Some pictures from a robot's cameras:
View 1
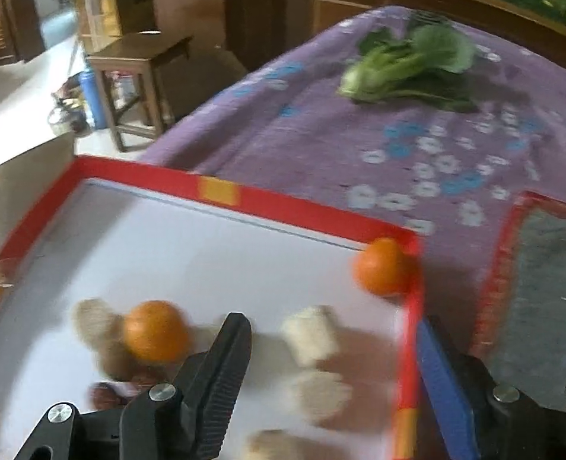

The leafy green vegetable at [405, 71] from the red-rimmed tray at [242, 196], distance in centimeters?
25.8 cm

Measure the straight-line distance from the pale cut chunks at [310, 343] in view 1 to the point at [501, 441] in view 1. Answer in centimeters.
12.0 cm

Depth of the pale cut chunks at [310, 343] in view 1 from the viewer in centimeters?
17.0 cm

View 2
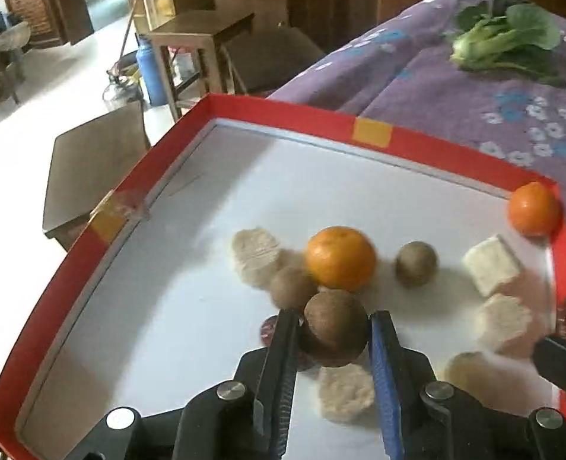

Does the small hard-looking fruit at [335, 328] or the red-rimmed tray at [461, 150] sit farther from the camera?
The red-rimmed tray

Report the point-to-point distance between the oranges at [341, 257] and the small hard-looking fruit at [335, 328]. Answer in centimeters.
5.3 cm

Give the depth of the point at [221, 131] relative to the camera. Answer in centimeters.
26.4 cm

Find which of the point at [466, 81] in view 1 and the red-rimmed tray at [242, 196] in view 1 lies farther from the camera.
The point at [466, 81] in view 1

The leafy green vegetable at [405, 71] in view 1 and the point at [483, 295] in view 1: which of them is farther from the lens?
The leafy green vegetable at [405, 71] in view 1

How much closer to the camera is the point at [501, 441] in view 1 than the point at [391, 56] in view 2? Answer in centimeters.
29.3 cm

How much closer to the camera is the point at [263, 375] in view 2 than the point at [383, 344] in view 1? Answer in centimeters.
10.3 cm

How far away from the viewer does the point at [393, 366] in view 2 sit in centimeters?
8.6 cm

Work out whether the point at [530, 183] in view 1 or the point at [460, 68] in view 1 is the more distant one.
The point at [460, 68] in view 1

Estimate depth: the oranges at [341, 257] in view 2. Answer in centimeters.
15.9 cm

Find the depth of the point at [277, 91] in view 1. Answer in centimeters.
37.0 cm

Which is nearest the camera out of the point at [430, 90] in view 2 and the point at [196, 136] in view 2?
The point at [196, 136] in view 2

